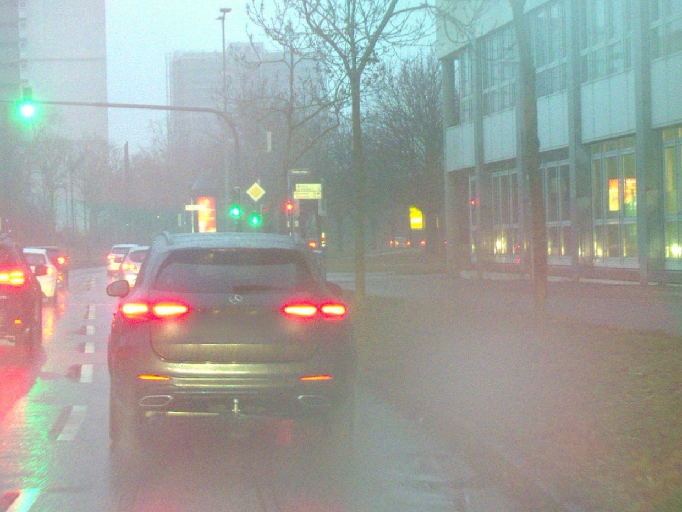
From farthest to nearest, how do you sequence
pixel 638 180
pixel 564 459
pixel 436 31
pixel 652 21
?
1. pixel 638 180
2. pixel 652 21
3. pixel 436 31
4. pixel 564 459

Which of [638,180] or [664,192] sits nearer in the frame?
[664,192]

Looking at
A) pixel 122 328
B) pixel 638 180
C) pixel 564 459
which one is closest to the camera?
pixel 564 459

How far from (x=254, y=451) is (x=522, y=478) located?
2.29m

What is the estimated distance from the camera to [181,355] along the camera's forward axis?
13.3 metres

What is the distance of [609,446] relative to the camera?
39.9 feet

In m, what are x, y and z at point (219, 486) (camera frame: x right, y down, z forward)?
(-0.86, 1.61, 13.25)

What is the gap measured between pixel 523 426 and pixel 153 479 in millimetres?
2815

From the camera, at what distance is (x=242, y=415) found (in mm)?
13291

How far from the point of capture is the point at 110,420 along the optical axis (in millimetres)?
13164

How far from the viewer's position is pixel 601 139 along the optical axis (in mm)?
42075

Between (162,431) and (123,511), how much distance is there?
615mm

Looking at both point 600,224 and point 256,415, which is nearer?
point 256,415

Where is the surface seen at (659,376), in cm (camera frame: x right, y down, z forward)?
(266, 100, 1577)

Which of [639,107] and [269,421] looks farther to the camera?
[639,107]

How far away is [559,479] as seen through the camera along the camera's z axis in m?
11.1

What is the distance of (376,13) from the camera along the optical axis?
31.6 meters

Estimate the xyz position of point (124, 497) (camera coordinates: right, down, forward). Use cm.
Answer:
(-150, 167, 1310)

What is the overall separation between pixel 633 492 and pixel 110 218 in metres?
4.63

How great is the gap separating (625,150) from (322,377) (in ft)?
94.3

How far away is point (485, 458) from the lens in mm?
13388

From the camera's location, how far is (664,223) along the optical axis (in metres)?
37.1

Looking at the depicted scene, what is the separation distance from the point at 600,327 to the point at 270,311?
865 centimetres
